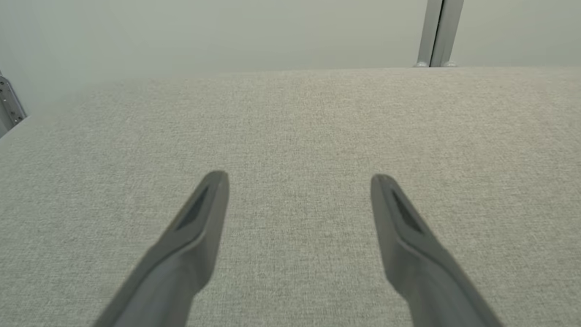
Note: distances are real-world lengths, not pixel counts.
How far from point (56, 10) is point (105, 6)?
0.357 feet

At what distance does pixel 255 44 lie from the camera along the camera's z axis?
2.632 ft

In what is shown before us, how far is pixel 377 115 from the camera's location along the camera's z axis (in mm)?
340

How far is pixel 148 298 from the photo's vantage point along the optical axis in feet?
0.215

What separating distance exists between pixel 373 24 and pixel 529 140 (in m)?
0.554

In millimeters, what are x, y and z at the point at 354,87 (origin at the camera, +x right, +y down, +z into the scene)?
(71, -85, 400)

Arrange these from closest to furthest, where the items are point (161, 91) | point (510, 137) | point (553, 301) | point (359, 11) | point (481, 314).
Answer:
point (481, 314), point (553, 301), point (510, 137), point (161, 91), point (359, 11)

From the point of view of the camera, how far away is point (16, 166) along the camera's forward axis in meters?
0.311

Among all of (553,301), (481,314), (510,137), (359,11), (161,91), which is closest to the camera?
(481,314)

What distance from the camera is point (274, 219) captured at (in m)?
0.238

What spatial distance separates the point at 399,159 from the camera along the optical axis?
283 mm

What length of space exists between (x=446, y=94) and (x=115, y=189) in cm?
33.0

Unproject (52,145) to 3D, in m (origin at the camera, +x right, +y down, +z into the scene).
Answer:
(-0.227, -0.018, 0.336)

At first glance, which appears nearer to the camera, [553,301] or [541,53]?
[553,301]

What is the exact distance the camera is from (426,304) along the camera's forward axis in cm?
7.1

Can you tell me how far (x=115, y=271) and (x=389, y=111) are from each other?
0.266 metres

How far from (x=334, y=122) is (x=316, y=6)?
51.6 centimetres

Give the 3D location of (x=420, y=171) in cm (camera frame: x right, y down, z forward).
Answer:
(9.8, 0.6, 27.0)

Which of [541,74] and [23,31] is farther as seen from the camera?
[23,31]

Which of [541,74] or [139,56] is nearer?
[541,74]

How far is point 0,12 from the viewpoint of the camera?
0.745 meters

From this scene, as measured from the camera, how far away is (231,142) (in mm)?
311
